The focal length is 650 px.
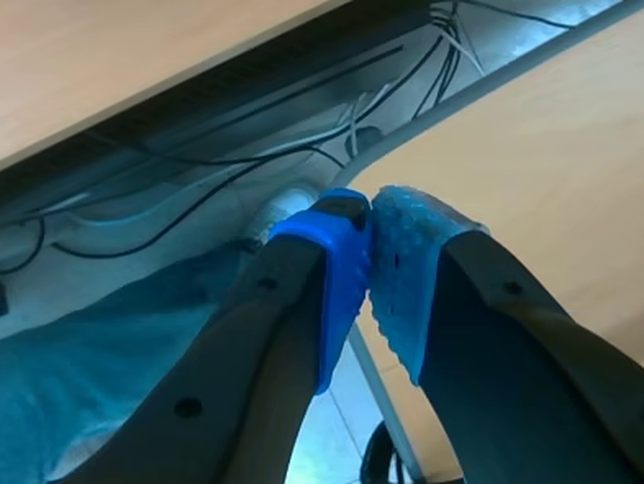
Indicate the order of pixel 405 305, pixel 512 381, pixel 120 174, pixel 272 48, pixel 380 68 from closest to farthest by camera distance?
pixel 512 381 < pixel 405 305 < pixel 272 48 < pixel 120 174 < pixel 380 68

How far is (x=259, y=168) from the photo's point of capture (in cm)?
107.5

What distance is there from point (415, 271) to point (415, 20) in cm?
43.2

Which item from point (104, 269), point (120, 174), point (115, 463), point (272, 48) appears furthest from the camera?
point (104, 269)

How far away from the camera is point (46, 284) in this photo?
113.6 cm

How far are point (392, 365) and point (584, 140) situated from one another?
0.158 meters

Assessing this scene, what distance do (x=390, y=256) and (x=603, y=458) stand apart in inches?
2.40

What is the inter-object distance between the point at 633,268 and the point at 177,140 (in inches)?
14.13

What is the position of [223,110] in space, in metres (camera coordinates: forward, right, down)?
(0.521, -0.080, -0.108)

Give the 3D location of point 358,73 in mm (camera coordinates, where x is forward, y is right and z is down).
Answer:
(631, 36, -168)

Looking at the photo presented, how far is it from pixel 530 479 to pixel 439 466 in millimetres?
304

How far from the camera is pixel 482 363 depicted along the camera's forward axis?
9.4 cm

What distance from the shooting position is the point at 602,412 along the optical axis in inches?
2.71

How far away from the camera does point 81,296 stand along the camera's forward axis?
1.137 meters

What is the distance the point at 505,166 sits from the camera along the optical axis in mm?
339

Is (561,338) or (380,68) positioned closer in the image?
(561,338)

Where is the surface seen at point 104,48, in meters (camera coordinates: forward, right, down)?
(0.359, -0.125, -0.111)

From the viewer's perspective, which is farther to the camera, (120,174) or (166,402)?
(120,174)

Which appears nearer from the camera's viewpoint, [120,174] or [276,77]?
[276,77]

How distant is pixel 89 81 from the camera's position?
0.363 meters

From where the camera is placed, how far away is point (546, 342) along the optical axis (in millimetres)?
79

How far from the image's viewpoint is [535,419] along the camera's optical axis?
0.266 ft

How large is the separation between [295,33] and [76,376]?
1.414 ft
